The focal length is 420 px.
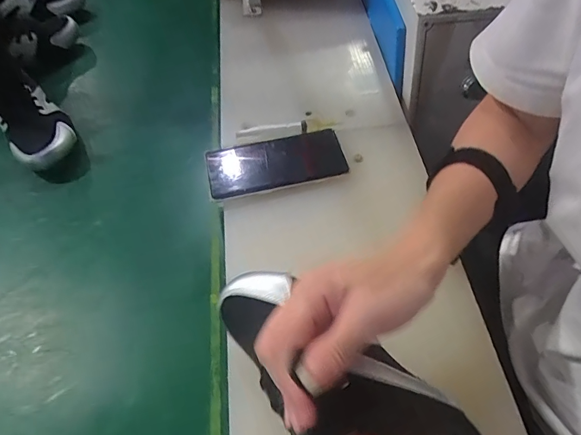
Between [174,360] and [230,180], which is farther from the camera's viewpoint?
[230,180]

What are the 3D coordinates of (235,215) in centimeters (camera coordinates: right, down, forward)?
(-6.0, -0.3, 45.7)

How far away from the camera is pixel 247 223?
1.454ft

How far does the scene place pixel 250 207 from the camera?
463 millimetres

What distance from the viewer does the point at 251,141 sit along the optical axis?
1.685 ft

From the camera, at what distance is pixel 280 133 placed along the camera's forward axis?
0.517 m

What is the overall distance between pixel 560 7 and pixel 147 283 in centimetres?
46.1

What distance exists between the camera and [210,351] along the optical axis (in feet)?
1.407

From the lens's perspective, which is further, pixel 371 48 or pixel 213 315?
pixel 371 48

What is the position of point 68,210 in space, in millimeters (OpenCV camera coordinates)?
(-279, -9, 526)

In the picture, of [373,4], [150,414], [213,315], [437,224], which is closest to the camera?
[437,224]

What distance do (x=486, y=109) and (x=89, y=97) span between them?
1.987 ft

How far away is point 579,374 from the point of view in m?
0.367

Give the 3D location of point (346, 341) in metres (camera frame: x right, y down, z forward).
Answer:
(0.031, 0.069, 0.233)

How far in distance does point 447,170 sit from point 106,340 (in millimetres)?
380

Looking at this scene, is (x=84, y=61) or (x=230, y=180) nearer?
(x=230, y=180)

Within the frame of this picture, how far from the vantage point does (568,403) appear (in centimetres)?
36.8

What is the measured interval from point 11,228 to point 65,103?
8.92 inches

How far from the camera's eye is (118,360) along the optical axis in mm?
431

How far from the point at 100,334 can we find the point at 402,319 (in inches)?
13.45

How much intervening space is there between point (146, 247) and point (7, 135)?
0.884 feet

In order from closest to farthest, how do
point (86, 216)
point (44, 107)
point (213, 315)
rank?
point (213, 315)
point (86, 216)
point (44, 107)

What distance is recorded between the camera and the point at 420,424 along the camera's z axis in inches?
10.96
